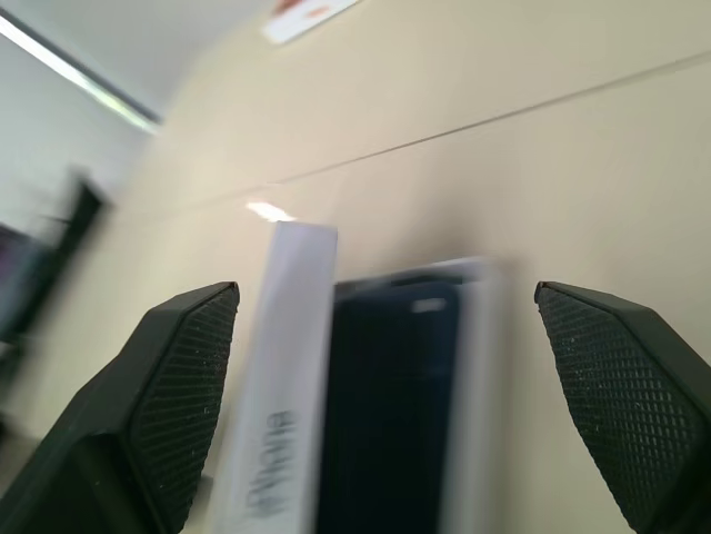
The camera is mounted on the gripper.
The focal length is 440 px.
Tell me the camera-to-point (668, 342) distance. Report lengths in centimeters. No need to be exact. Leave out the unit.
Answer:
7
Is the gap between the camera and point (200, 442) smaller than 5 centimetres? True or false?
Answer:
False
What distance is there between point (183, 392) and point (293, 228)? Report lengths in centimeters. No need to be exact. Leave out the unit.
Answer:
12
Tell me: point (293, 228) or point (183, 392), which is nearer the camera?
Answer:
point (183, 392)
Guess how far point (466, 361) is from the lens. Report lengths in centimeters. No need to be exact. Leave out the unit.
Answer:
16
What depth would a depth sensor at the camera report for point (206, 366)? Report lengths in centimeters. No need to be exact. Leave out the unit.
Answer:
8
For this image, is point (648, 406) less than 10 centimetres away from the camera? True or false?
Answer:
True
